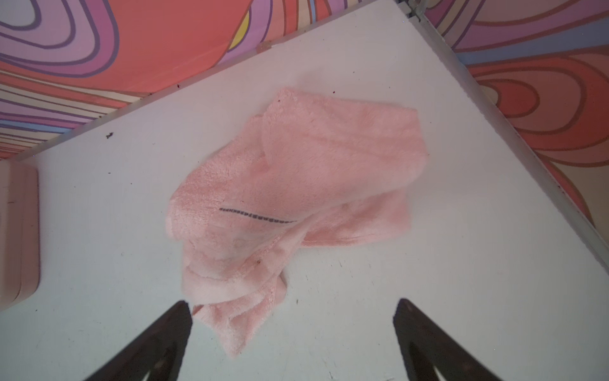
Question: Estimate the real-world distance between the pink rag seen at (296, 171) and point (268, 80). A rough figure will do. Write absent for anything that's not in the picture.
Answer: 182 millimetres.

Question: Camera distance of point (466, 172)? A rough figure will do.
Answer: 212 millimetres.

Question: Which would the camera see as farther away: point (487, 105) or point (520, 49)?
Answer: Point (487, 105).

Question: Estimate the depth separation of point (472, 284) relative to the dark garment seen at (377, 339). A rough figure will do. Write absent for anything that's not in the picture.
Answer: absent

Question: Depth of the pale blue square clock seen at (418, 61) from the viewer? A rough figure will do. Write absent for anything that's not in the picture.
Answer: absent

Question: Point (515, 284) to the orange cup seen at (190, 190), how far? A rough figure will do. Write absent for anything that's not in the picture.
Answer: absent

